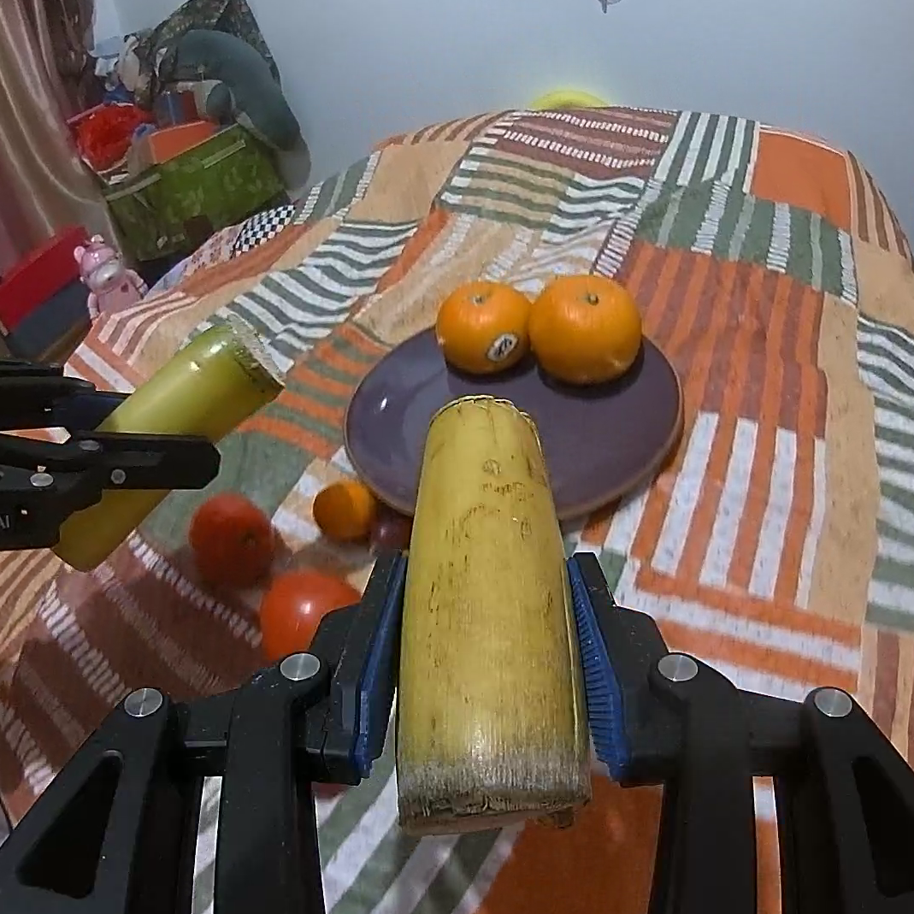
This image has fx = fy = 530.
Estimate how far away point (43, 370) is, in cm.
15.9
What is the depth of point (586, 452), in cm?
27.1
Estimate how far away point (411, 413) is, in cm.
31.6
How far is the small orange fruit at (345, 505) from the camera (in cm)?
26.5
